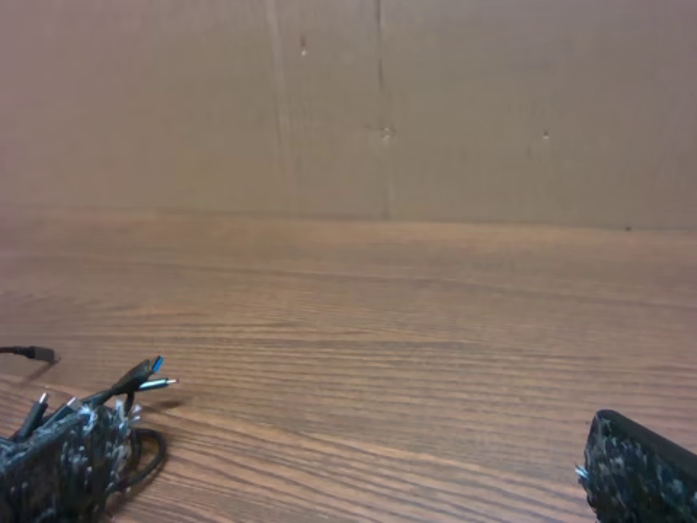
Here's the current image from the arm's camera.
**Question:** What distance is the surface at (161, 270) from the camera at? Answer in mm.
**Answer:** 571

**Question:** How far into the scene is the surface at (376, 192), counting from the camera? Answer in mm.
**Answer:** 640

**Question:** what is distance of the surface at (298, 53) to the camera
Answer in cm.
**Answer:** 59.0

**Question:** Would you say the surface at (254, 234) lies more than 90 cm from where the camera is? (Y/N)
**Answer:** N.

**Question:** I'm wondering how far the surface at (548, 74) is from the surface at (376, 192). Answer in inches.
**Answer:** 9.8

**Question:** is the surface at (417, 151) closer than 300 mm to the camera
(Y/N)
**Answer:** N.

